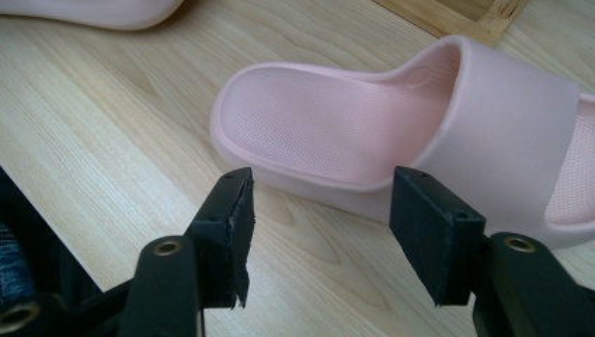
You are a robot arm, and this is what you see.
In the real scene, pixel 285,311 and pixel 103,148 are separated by 18cm, point to point.
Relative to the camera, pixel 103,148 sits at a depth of 23cm.
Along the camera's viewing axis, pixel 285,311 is 19cm out.
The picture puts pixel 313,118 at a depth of 20cm.
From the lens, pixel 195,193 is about 22cm away.
